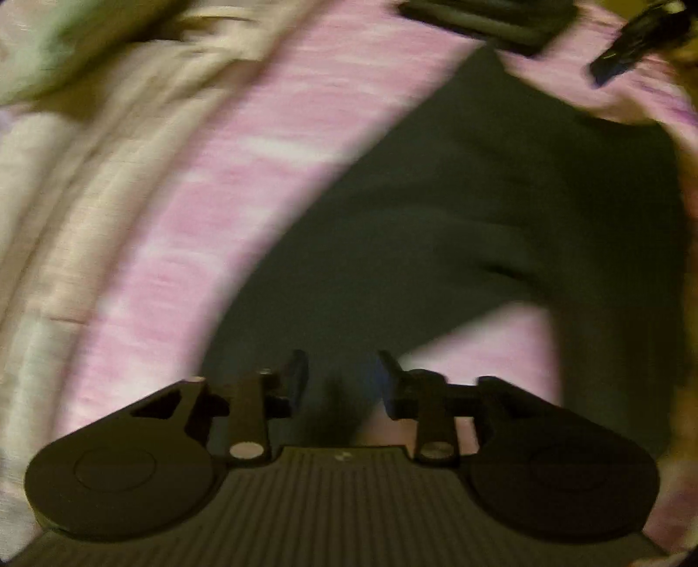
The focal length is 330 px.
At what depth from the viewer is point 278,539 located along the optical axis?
4.1cm

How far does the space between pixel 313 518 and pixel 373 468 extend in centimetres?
1.7

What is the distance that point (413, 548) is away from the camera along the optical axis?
3.9 cm

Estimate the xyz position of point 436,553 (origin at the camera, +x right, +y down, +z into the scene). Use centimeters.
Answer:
(1.4, 4.2, 3.8)

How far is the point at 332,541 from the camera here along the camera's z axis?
42 millimetres

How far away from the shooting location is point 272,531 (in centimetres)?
4.3

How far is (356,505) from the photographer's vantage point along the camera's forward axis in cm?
5.0

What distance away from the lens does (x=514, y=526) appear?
4.0cm

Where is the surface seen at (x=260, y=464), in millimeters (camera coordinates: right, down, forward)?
(-18, 37, 60)

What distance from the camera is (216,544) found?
3.8 centimetres

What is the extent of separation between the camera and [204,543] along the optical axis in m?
0.037

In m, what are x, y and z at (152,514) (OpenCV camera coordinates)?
(-0.035, 0.041, 0.040)

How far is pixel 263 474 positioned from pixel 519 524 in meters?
0.050

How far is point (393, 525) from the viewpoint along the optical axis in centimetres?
4.4

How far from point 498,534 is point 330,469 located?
0.036 metres
